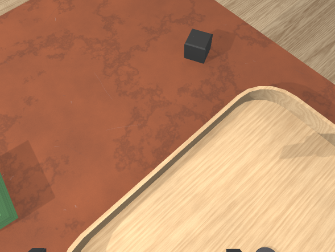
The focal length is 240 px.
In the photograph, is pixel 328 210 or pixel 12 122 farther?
pixel 12 122

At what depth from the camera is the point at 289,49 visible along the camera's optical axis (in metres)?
1.245

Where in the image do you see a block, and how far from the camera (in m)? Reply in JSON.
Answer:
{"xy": [198, 45], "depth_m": 0.278}

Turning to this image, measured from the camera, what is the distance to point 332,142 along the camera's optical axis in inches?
9.64

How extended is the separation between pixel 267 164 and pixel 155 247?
0.133 m

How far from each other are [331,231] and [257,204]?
2.61 inches

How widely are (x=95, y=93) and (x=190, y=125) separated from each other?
0.389 feet

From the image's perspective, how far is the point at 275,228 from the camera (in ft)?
0.708

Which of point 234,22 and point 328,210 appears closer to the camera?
point 328,210

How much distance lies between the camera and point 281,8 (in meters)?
1.371

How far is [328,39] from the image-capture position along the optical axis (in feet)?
4.152

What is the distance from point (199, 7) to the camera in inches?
13.43

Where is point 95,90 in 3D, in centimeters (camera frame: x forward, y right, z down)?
(28.9, -8.6, -4.2)

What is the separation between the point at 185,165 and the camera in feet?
0.798

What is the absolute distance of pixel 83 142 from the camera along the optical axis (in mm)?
261

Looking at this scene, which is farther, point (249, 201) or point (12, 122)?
point (12, 122)

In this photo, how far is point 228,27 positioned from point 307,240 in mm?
261

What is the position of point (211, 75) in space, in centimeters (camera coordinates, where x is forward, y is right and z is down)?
(29.2, 5.3, -6.1)
